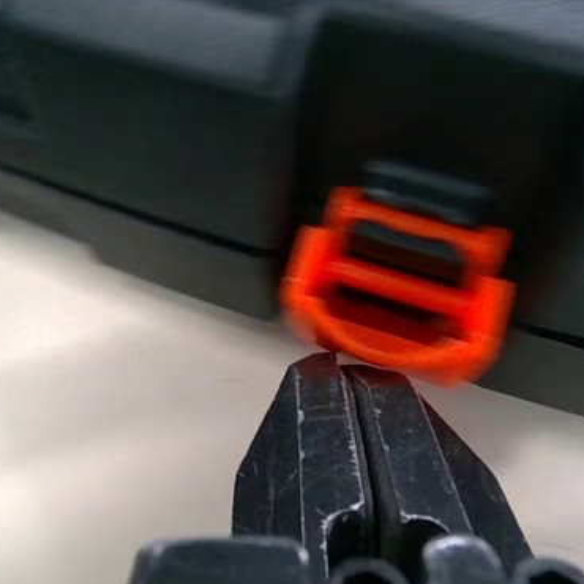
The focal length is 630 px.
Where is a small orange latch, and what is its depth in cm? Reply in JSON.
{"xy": [401, 289], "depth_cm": 8.2}
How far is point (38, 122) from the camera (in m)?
0.09
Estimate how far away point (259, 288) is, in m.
0.11
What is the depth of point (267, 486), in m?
0.07
